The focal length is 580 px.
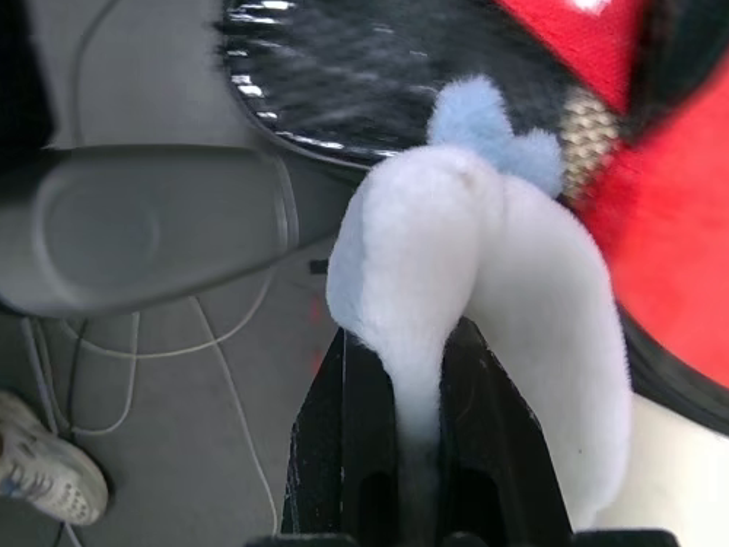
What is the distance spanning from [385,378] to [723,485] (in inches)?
5.72

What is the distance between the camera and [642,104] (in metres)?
0.15

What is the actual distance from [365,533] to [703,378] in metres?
0.14

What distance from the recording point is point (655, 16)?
0.14m

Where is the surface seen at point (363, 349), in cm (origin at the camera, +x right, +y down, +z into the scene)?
(0.0, 1.4, 10.4)

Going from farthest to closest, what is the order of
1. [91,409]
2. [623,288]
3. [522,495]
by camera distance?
1. [91,409]
2. [623,288]
3. [522,495]

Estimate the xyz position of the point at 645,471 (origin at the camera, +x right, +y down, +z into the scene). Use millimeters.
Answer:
(88, 62, 178)

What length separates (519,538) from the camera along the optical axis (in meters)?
0.07

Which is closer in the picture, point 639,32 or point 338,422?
point 338,422

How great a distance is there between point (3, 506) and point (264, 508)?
0.43 m

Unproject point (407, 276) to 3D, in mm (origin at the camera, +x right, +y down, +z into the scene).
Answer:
(8, 1, 104)

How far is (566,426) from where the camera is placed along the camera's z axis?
123mm

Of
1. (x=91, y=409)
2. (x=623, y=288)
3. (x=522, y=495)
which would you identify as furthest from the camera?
(x=91, y=409)

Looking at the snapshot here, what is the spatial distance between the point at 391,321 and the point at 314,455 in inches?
1.14

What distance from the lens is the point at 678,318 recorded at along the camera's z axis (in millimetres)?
166

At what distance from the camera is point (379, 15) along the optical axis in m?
0.14

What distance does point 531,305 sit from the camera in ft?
0.40

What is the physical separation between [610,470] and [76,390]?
0.91 m

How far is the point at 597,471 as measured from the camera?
0.12 metres

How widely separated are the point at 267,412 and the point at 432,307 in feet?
3.13

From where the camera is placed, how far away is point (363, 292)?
0.347ft

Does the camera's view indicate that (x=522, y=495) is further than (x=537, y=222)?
No
